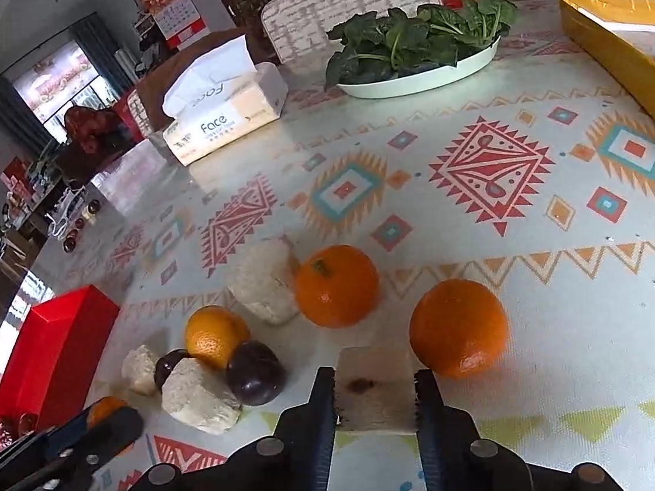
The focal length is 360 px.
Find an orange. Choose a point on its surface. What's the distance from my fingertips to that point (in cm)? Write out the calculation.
Where the fingertips would meet: pixel (373, 384), depth ≈ 12.9 cm
Orange: pixel (459, 329), depth ≈ 11.3 cm
Ahead = object depth − fingertip depth = 11.3 − 12.9 = -1.6 cm
Right of the fingertips ≈ 2.7 cm
Down from the fingertips ≈ -2.2 cm
Total distance = √(ahead² + right² + down²) = √((-1.6)² + 2.7² + (-2.2)²) = 3.8 cm
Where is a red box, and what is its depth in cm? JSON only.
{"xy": [65, 357], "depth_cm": 20.3}
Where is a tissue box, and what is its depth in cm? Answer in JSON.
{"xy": [237, 106], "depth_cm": 33.5}
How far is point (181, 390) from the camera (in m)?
0.135
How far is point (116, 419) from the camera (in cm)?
13.9
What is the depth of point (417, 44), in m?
0.237
